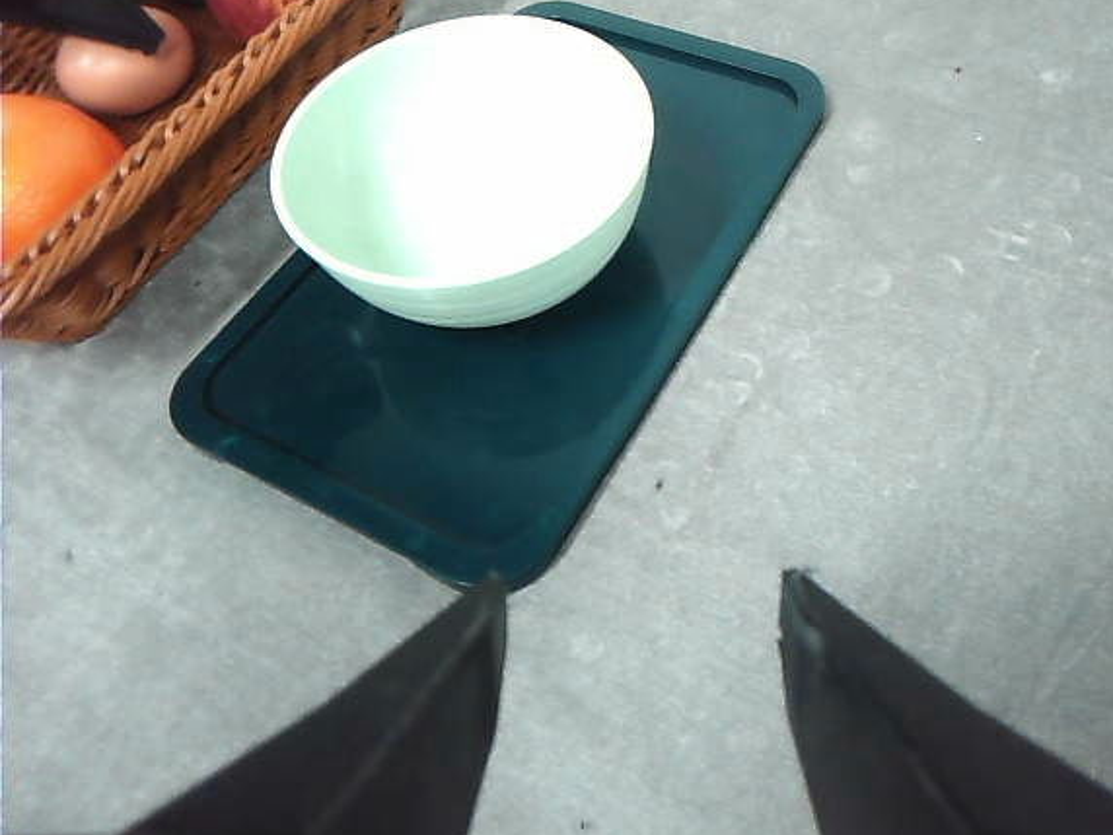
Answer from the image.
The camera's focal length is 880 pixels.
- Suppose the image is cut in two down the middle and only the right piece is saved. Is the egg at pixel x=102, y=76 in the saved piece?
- no
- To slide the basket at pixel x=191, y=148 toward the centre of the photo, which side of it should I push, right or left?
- left
